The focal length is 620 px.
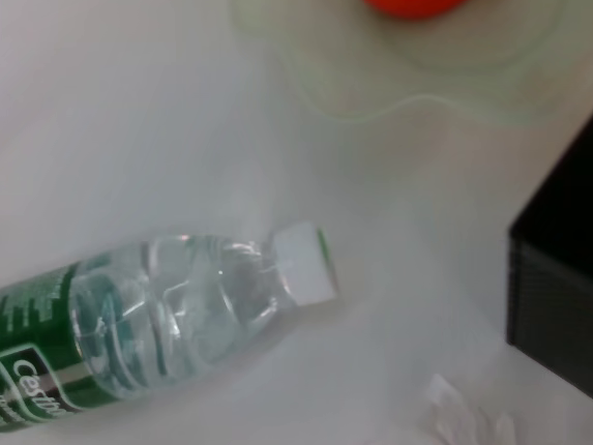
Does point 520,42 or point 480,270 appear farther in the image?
point 520,42

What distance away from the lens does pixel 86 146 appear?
0.353 m

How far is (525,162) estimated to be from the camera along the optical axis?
27.4 centimetres

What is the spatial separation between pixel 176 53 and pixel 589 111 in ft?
0.726

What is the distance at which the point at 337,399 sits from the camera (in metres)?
0.253

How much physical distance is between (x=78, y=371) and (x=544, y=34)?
0.830 feet

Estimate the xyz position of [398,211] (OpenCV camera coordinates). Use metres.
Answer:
(0.046, -0.005, 0.281)

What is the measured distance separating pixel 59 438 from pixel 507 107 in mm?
251

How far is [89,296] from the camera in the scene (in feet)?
0.787

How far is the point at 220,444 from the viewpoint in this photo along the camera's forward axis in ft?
0.850

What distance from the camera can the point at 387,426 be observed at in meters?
0.244

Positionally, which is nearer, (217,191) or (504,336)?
(504,336)

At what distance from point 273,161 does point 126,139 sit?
0.090 metres

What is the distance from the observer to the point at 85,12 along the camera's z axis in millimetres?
401

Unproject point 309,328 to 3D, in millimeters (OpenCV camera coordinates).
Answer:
(6, 46, 269)

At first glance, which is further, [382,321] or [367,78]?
[367,78]

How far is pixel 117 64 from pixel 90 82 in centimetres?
1.9

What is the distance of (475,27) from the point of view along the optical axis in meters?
0.311

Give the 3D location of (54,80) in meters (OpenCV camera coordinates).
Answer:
(-0.146, -0.086, 0.383)

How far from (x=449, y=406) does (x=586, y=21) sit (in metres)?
0.190

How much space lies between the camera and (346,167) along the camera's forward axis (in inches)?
11.78
